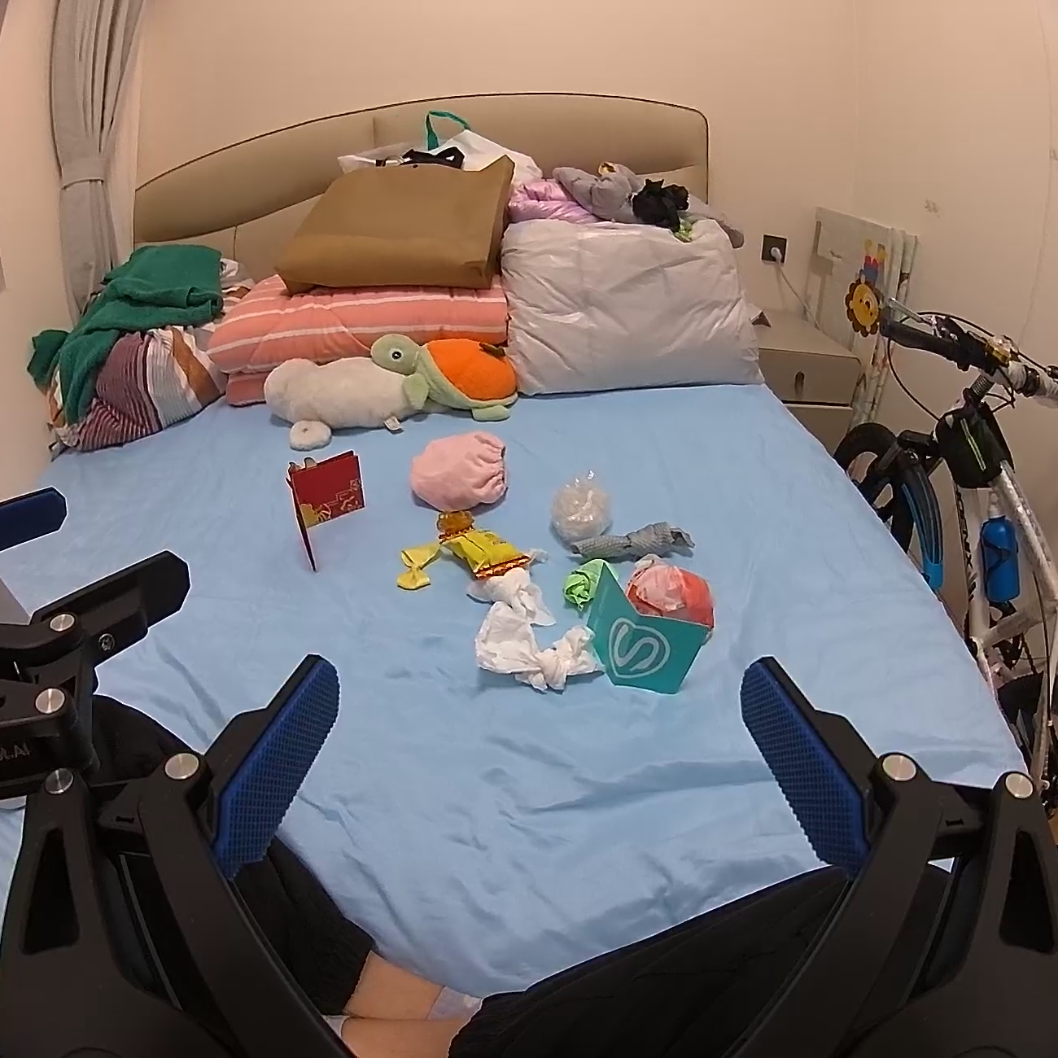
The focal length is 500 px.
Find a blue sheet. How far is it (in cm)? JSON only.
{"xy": [501, 832], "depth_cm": 32.8}
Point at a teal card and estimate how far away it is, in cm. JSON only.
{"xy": [646, 652], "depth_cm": 40.4}
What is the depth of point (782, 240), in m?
1.284
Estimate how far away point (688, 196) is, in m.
0.817
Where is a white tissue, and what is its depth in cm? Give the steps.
Location: (506, 640)
Opposite edges: (478, 633), (599, 669)
Span in the image = √((599 - 478)² + (669 - 633)²) = 126 px
Actual span ≈ 11.1 cm
Depth = focal length × actual span / span in the image = 500 × 11.1 / 126 = 44.0 cm
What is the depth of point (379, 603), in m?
0.504
